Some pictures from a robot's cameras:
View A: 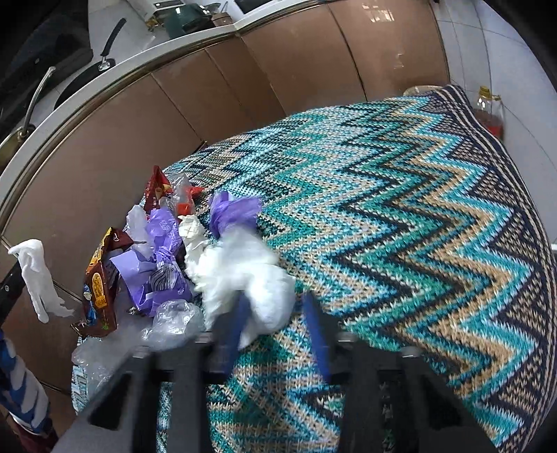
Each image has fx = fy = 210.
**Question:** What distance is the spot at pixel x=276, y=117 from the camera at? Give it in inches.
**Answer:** 38.2 in

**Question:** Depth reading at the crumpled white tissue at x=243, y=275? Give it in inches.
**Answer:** 5.0 in

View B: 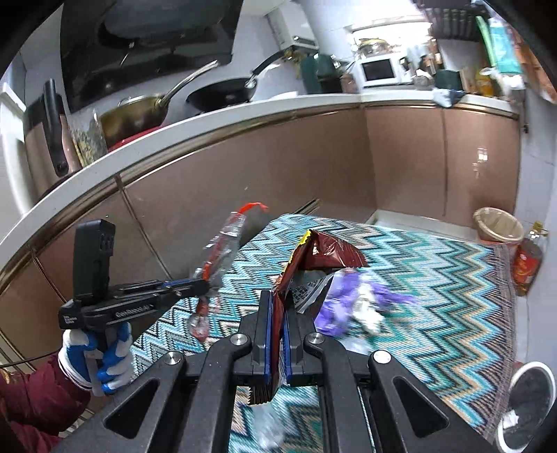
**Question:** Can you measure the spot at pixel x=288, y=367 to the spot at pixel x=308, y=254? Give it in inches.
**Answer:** 2.0 in

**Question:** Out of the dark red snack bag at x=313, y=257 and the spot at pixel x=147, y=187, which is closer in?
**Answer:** the dark red snack bag at x=313, y=257

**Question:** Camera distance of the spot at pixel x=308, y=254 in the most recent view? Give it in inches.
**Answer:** 3.9 in

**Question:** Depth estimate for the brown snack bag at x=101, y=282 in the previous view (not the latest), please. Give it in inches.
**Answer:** 4.4 in

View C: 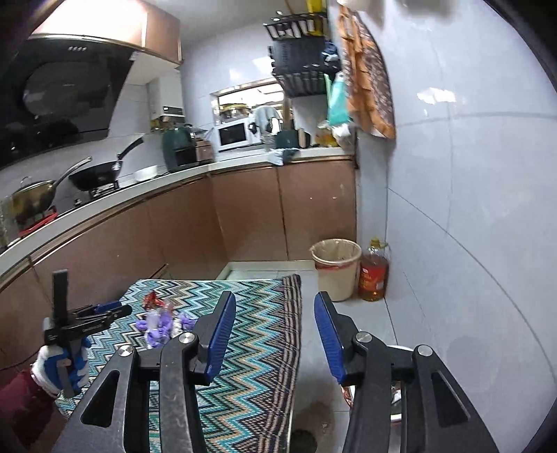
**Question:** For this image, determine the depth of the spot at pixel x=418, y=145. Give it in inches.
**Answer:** 21.0 in

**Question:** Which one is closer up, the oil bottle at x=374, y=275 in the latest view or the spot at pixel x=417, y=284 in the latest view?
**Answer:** the spot at pixel x=417, y=284 in the latest view

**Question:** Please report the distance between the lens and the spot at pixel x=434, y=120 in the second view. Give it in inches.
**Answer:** 27.5 in

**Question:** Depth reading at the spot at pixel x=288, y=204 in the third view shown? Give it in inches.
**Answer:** 51.3 in

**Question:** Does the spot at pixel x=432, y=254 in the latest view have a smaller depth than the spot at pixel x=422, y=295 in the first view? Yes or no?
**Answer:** no

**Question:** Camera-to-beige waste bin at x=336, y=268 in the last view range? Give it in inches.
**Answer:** 40.5 in

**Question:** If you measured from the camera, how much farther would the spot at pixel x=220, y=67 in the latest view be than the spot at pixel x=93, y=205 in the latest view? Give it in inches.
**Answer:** 36.1 in

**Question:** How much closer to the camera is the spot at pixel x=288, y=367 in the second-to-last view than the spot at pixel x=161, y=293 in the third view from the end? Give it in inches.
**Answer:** 2.5 in

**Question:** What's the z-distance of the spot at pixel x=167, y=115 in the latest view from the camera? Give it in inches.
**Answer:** 54.1 in

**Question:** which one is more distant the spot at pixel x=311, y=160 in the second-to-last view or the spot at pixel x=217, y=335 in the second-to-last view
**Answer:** the spot at pixel x=311, y=160 in the second-to-last view

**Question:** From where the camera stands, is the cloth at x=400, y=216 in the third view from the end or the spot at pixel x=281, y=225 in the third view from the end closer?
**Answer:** the cloth at x=400, y=216 in the third view from the end

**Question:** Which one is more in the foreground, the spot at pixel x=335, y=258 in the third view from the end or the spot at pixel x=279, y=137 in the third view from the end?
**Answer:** the spot at pixel x=335, y=258 in the third view from the end

